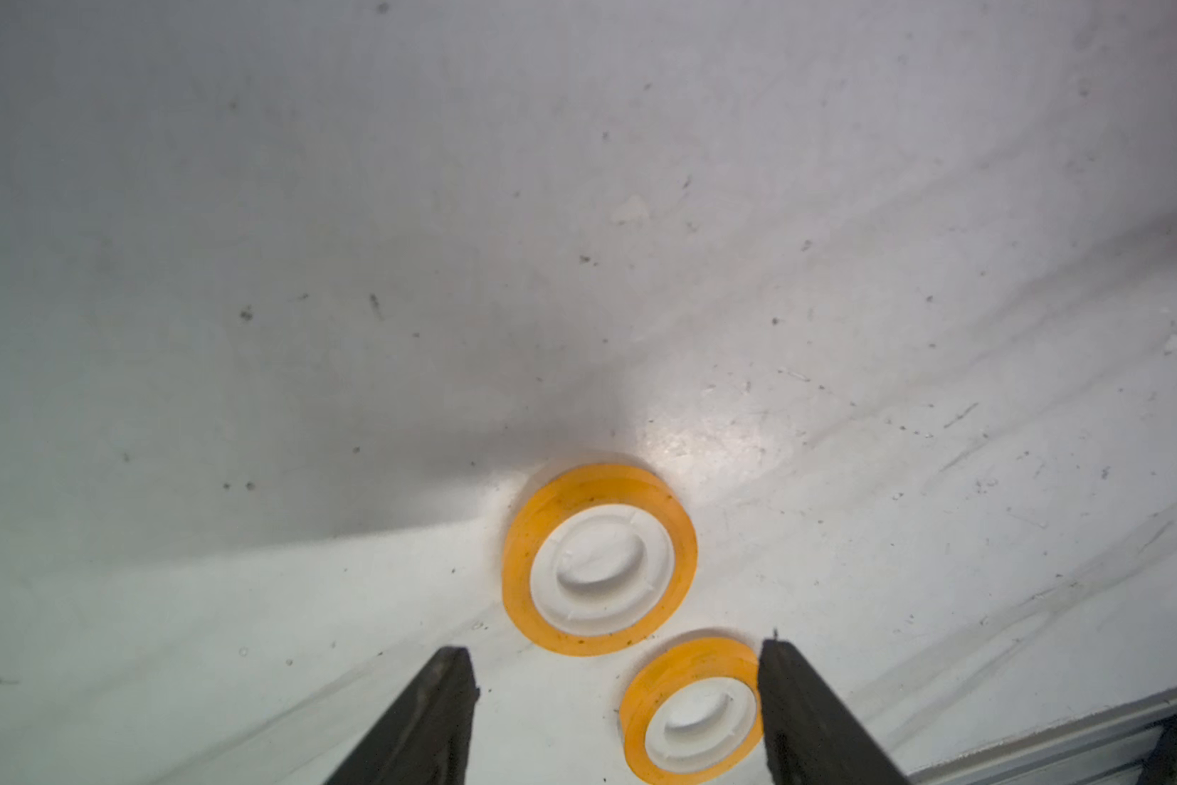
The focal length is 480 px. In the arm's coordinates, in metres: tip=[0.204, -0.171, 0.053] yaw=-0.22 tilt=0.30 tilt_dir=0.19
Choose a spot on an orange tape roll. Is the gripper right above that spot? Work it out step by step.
Orange tape roll: at (600, 551)
Where the gripper would land: (560, 543)
Offset right in the picture ≈ 0.013 m
Offset up in the picture ≈ -0.007 m
Picture right, in the arm's axes = (cos(yaw), sin(yaw)) = (cos(-0.22), sin(-0.22)) = (0.976, -0.218)
Picture up, in the arm's axes = (-sin(yaw), cos(yaw)) = (0.218, 0.976)
Move = offset right × picture right + offset up × picture up = 0.013 × (0.976, -0.218) + (-0.007) × (0.218, 0.976) = (0.011, -0.010) m
Target = tip + move = (0.204, -0.171) + (0.011, -0.010) = (0.215, -0.181) m
Length of the move = √(0.011² + (-0.010)²) = 0.015 m
Lined up (within 0.02 m)? 0.015 < 0.02, so yes
